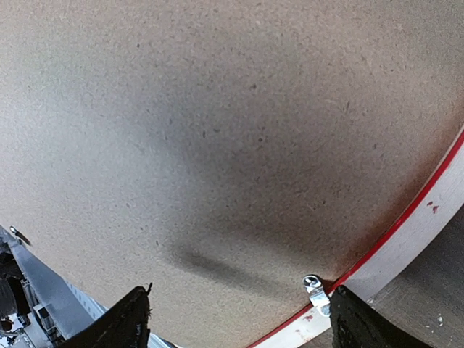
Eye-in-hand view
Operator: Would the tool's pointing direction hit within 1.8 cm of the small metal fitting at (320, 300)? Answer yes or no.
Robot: no
